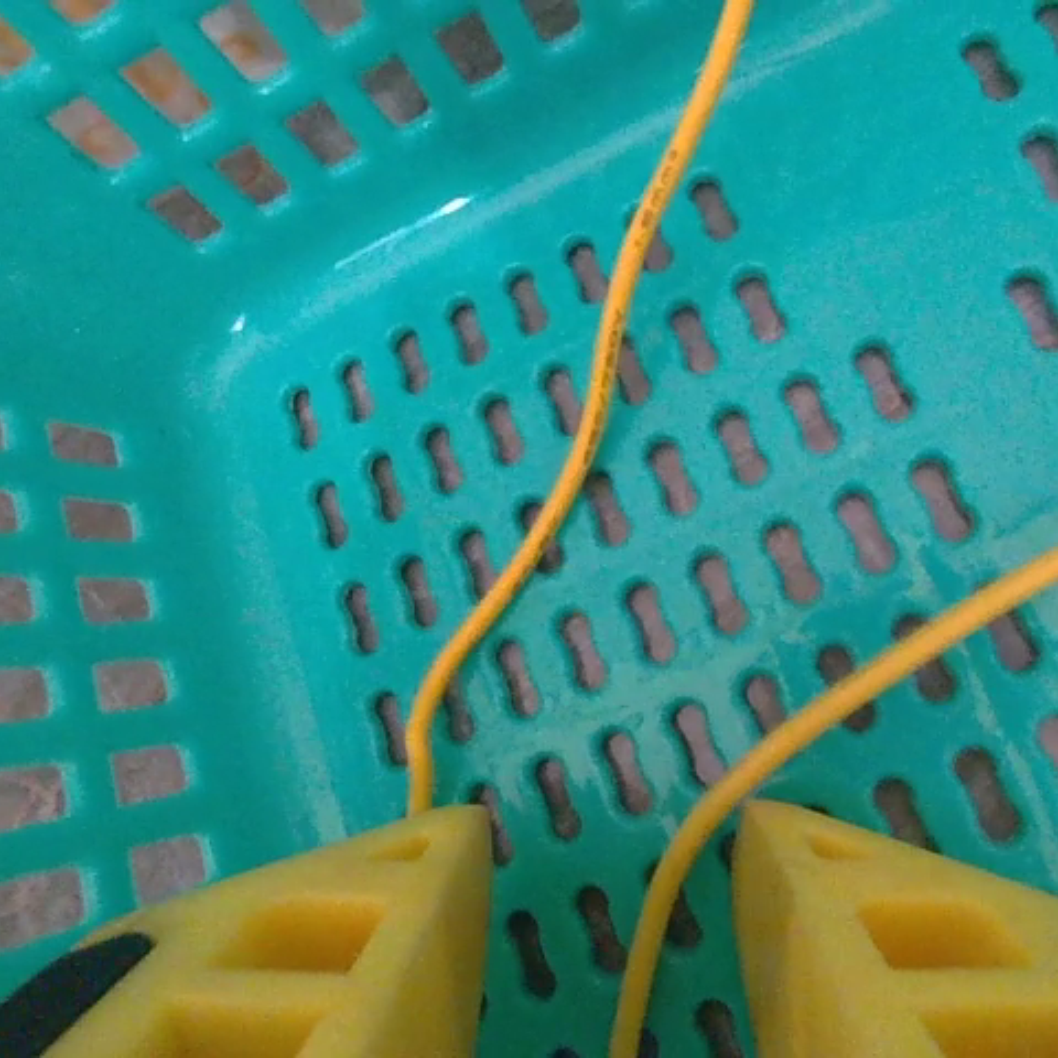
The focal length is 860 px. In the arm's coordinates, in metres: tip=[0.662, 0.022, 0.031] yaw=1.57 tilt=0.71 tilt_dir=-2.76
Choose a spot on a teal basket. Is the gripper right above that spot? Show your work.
Teal basket: at (252, 270)
Going straight down, the gripper lands at: (675, 815)
Gap right in the picture ≈ -0.072 m
Gap up in the picture ≈ 0.088 m
Picture right, in the arm's axes = (cos(yaw), sin(yaw)) = (cos(1.57), sin(1.57)) = (0.001, 1.000)
Picture up, in the arm's axes = (-sin(yaw), cos(yaw)) = (-1.000, 0.001)
Move = gap right · picture right + gap up · picture up = -0.072 · (0.001, 1.000) + 0.088 · (-1.000, 0.001) = (-0.088, -0.072) m
Target = tip + move = (0.662, 0.022) + (-0.088, -0.072) = (0.574, -0.050) m
Length of the move = √((-0.088)² + (-0.072)²) = 0.114 m
Lined up (within 0.02 m)? 0.114 ≥ 0.02, so no
